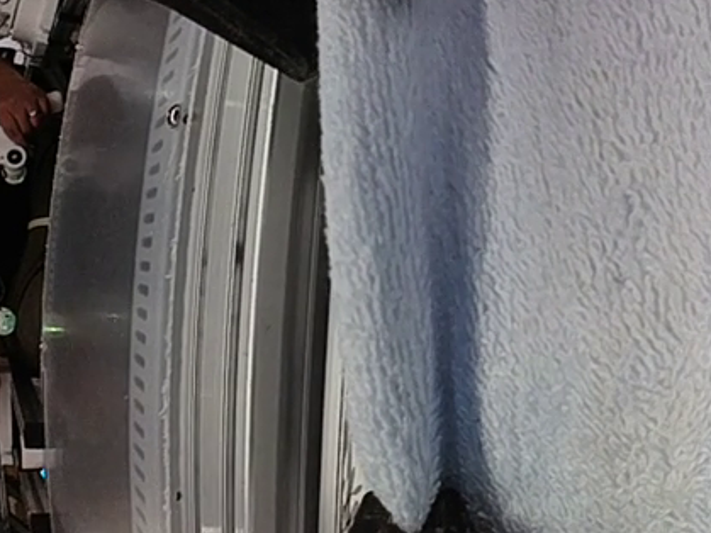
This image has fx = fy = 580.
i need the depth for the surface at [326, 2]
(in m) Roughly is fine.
0.09 m

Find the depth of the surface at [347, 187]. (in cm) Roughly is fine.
9 cm

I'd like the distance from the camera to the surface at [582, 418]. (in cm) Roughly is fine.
7 cm

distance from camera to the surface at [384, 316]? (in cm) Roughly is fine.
9 cm

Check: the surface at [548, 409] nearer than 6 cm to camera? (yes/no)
No

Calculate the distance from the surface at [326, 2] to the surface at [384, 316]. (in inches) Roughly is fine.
2 in

